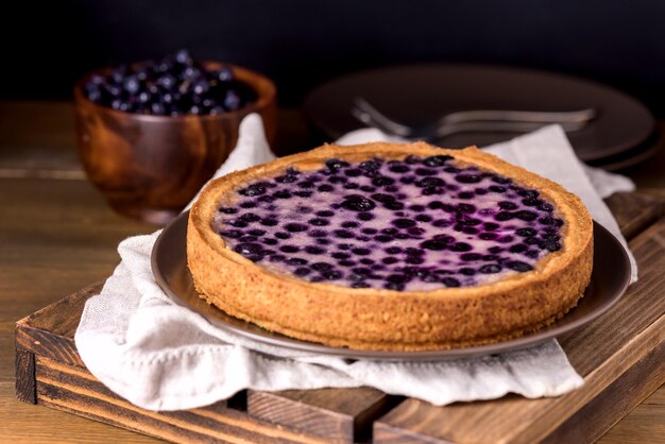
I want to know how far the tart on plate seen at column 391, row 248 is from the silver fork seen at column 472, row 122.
422 millimetres
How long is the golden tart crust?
211 millimetres
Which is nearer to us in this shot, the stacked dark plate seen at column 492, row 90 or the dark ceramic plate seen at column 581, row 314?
the dark ceramic plate
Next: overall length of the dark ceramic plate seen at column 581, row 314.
260 millimetres
